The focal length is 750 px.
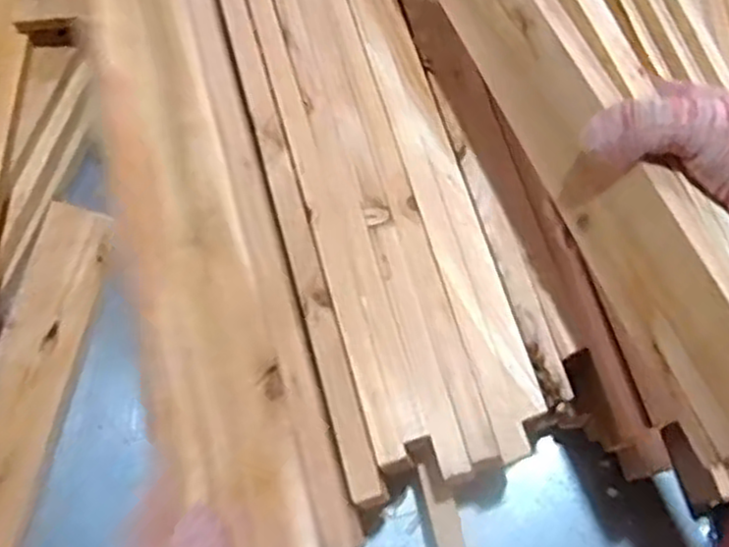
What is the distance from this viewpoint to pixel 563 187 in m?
0.420

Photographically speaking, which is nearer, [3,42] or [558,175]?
[558,175]

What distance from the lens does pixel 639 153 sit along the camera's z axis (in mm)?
370

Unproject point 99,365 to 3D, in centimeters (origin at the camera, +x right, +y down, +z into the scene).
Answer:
(-22.0, 7.5, 65.2)

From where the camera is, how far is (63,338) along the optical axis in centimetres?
65.3

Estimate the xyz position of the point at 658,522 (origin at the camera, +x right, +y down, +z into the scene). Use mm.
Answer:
(228, 190, 586)

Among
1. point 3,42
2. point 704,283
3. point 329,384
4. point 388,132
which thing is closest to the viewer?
point 704,283

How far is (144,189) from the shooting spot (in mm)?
489

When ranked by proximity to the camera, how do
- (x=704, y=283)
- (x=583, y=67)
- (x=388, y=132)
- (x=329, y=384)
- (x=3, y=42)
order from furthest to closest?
(x=3, y=42) > (x=388, y=132) > (x=329, y=384) > (x=583, y=67) > (x=704, y=283)

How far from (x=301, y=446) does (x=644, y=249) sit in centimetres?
24.2

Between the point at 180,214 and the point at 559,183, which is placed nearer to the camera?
the point at 559,183

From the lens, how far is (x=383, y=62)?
1.885ft

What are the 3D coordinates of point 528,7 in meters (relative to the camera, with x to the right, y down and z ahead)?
(0.096, -0.155, 0.421)

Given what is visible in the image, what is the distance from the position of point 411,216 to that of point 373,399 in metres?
0.130

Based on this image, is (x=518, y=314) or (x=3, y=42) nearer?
(x=518, y=314)

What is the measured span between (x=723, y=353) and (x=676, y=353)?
0.090 feet

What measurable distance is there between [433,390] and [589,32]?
0.240m

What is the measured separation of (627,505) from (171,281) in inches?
15.25

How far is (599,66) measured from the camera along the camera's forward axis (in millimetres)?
402

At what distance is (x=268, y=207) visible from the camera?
21.19 inches

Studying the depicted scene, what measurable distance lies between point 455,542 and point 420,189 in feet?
0.810

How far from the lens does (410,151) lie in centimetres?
54.7

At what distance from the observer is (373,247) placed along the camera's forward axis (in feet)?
1.728
